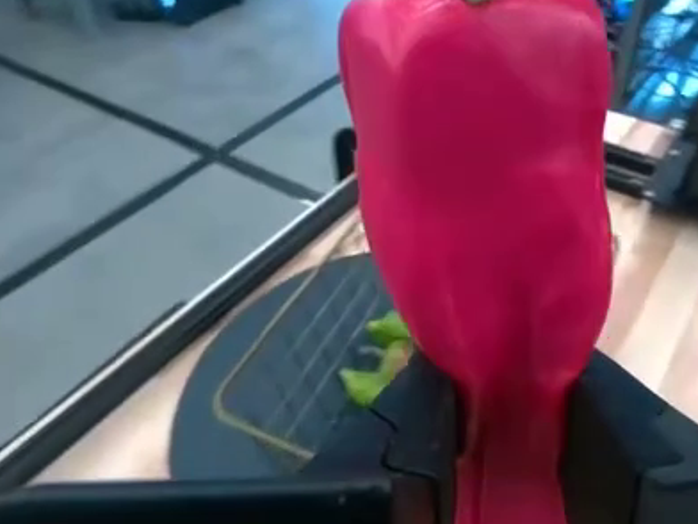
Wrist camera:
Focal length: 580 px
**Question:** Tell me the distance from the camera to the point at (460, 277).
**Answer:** Around 0.08 metres.

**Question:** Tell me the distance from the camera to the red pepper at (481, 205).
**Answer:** Around 0.07 metres.

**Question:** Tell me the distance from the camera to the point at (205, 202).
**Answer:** Around 2.19 metres.

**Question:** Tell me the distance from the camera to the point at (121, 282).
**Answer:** Around 1.92 metres.

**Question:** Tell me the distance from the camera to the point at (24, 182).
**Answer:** Around 2.38 metres.

